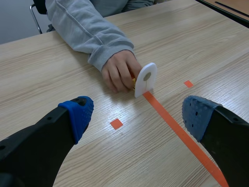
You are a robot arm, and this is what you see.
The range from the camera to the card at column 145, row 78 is 13 inches.
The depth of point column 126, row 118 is 13 inches.
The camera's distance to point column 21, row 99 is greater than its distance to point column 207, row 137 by 10 inches.
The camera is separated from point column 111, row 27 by 15 inches.
